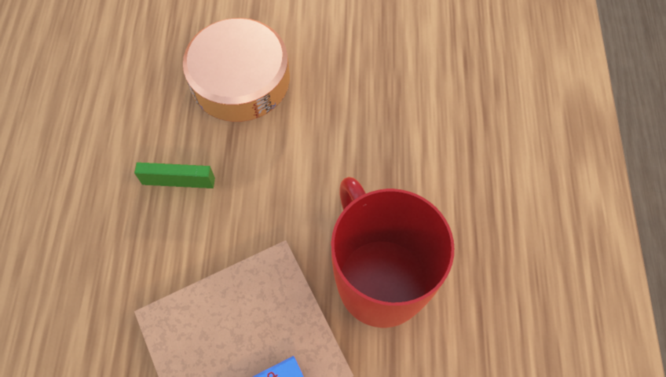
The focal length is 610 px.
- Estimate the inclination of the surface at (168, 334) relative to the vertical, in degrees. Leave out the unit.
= 90
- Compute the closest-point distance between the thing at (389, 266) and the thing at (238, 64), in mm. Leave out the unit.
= 106
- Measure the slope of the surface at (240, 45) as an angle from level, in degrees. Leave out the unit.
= 0
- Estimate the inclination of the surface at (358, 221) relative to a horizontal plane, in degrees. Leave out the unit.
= 87
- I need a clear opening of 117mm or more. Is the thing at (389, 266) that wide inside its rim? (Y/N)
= N
